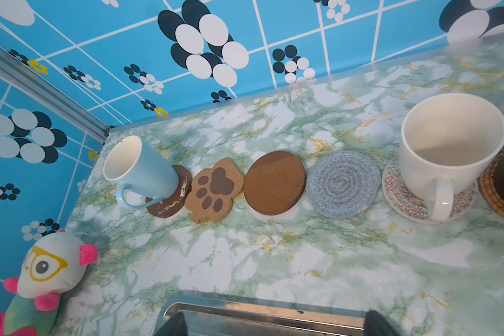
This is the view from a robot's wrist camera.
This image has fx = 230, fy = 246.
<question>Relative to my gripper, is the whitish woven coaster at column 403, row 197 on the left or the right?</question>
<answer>right</answer>
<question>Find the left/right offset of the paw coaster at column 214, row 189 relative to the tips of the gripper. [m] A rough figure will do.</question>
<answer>left: 0.10</answer>
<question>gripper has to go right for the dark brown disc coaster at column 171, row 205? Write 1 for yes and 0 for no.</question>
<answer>0</answer>
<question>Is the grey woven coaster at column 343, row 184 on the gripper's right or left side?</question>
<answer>right</answer>
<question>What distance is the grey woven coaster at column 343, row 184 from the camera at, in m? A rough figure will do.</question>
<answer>0.35</answer>
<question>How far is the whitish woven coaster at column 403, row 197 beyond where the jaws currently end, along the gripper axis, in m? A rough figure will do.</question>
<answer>0.22</answer>
